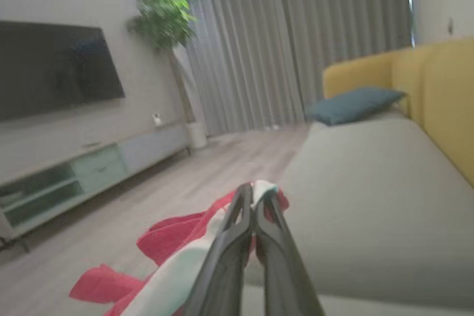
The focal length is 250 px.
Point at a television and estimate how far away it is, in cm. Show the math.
Location: (34, 66)
Opposite edges: (28, 22), (45, 113)
Size in the image = √((45 − 28)² + (113 − 22)²) = 93 px
True size ≈ 74.2 cm
Depth = focal length × true size / size in the image = 250 × 74.2 / 93 = 199.5 cm
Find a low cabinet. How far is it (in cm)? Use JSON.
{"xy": [77, 181], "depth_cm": 197.5}
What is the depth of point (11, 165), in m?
1.833
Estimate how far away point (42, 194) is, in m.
1.782
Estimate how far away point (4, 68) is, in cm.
178.9
